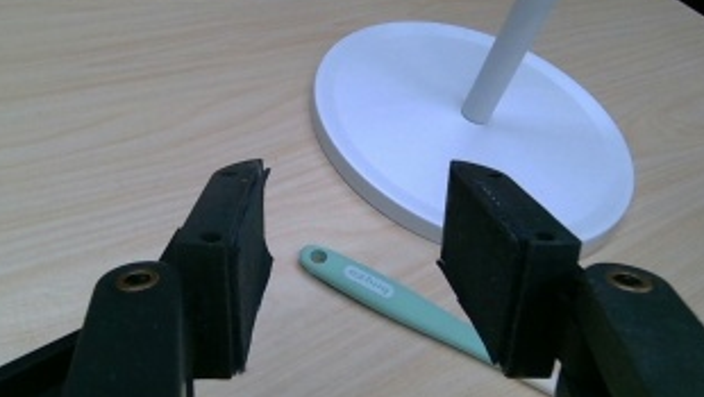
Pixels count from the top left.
The camera sees the surface at (482, 327) at a depth of 9.5 cm.
Subtracting the depth of the surface at (160, 325) from that of the surface at (216, 384) gives 12.7 cm.
The camera is separated from the surface at (607, 130) by 34.1 cm.
